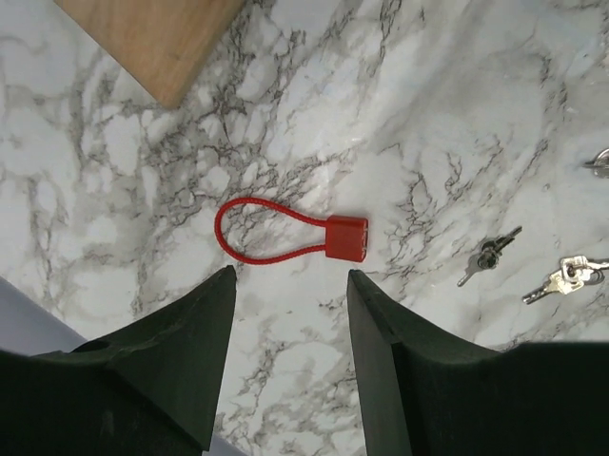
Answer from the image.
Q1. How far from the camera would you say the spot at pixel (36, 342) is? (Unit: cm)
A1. 47.8

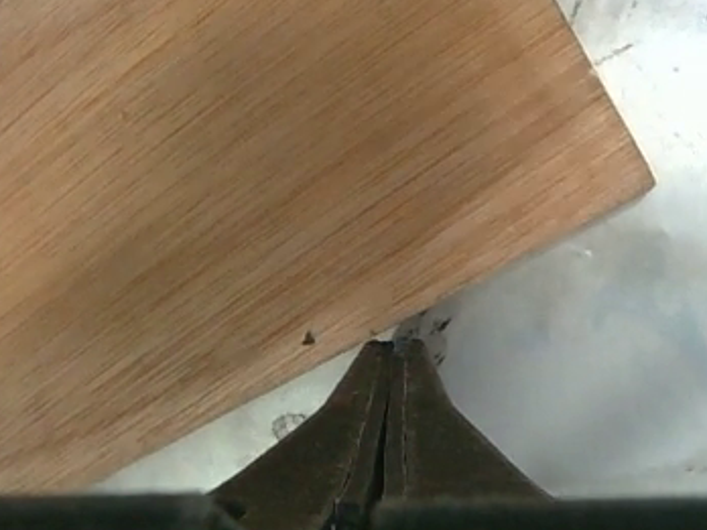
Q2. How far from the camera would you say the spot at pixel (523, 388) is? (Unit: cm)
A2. 14.6

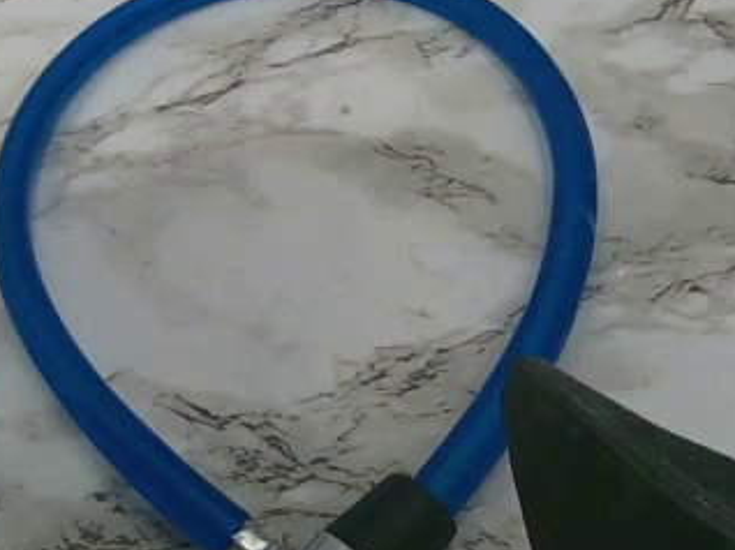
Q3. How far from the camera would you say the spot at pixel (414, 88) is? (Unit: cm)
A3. 29.6

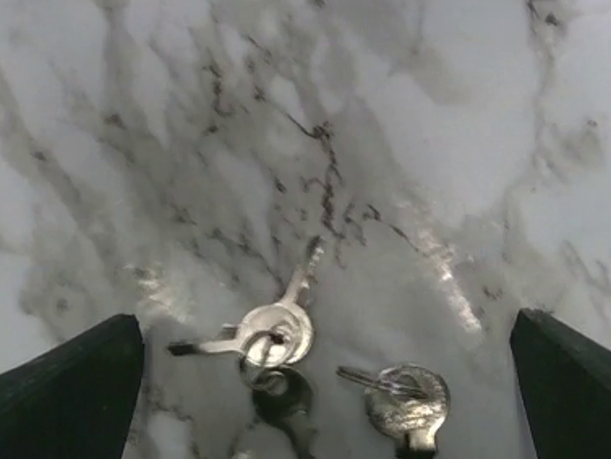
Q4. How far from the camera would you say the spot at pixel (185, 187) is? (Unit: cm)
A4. 16.6

